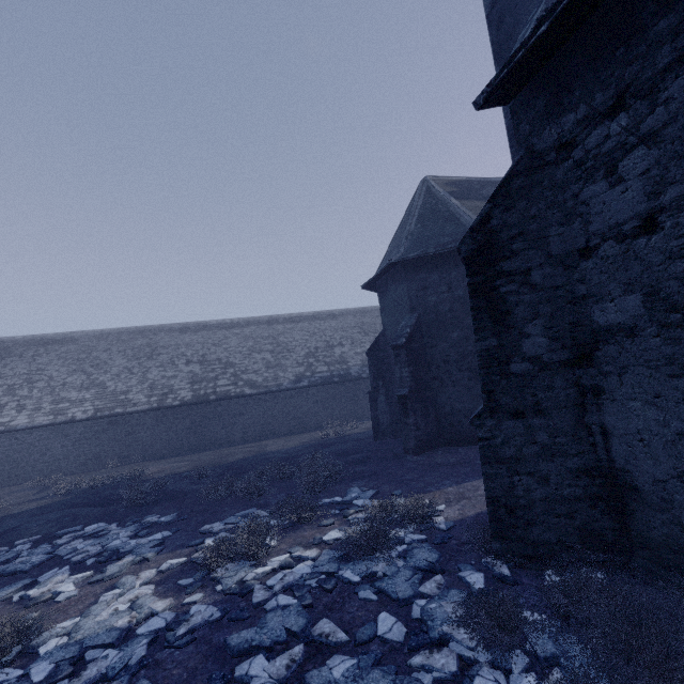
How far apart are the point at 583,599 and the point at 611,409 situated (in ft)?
7.52

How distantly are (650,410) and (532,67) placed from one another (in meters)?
4.93

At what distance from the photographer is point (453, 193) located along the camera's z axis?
48.4 feet

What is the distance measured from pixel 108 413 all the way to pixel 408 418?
17.2m

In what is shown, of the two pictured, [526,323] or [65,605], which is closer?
[526,323]

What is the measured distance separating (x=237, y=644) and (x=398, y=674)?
199cm

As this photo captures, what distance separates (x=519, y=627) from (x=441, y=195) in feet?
48.0

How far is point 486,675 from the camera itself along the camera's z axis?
132 inches

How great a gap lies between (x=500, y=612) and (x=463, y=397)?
926cm

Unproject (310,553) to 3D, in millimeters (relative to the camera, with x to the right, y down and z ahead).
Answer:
(-574, 3841, 6223)

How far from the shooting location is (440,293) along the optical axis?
42.7 feet

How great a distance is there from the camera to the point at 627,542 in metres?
4.54

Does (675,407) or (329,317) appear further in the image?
(329,317)

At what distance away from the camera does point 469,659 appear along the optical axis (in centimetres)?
362

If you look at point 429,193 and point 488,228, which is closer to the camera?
point 488,228

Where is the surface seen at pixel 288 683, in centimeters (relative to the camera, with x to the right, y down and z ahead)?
(-58, 369, 369)

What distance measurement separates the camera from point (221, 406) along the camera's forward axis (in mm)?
21125

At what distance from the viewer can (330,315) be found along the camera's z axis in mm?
30234

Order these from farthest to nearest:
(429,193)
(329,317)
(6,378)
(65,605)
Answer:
(329,317) > (6,378) > (429,193) > (65,605)

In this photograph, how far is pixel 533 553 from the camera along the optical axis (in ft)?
16.4

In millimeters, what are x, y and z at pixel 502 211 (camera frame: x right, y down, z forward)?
(2489, -2026, 5293)

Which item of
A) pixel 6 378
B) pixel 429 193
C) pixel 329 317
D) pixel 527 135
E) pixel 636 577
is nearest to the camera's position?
pixel 636 577

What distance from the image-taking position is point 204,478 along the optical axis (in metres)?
13.3
